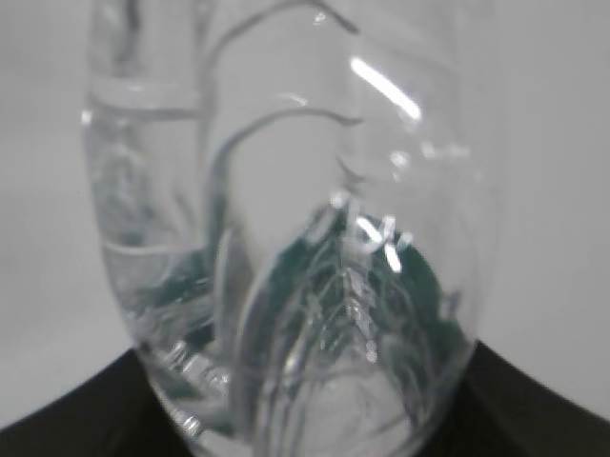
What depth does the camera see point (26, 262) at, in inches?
9.3 in.

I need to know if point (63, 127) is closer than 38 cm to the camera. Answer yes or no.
Yes.

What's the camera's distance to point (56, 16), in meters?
0.234 m.

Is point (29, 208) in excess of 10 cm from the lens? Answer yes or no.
Yes.

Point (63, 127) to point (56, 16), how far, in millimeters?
54 mm.

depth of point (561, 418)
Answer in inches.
2.6 in.

